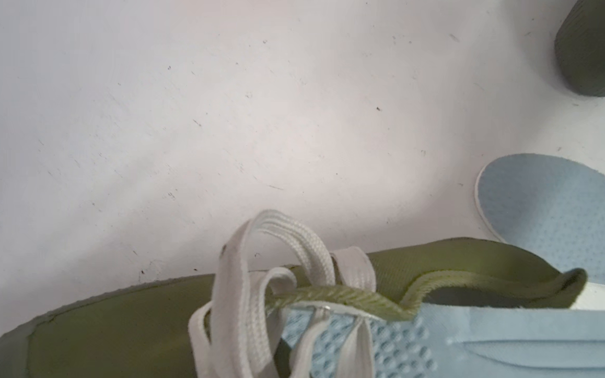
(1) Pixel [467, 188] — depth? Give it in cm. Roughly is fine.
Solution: That's 24 centimeters.
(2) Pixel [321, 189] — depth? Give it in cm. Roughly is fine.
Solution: That's 22 centimeters.
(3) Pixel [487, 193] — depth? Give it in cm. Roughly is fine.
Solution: That's 23 centimeters.
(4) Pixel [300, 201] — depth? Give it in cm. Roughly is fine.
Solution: That's 22 centimeters.
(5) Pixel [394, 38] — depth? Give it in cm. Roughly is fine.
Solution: That's 27 centimeters.
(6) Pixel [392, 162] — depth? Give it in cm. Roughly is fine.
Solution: That's 24 centimeters.
